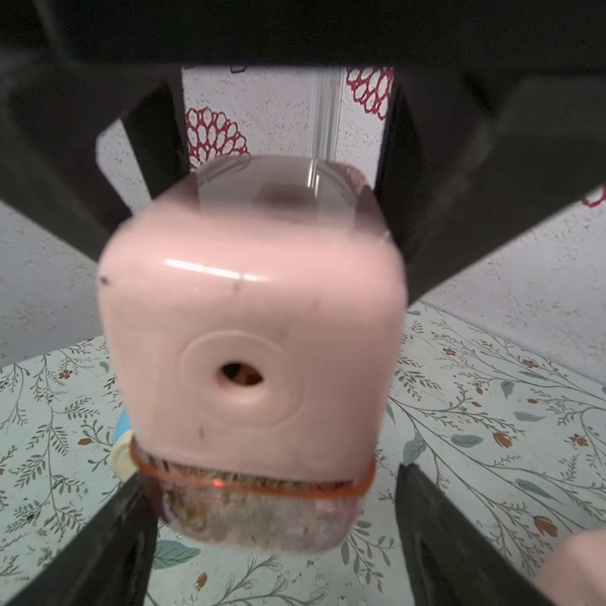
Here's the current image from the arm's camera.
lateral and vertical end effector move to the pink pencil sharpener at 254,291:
4 mm to the left and 66 mm up.
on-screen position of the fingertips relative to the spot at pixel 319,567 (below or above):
Above.
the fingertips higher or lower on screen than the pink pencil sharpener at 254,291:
Lower.
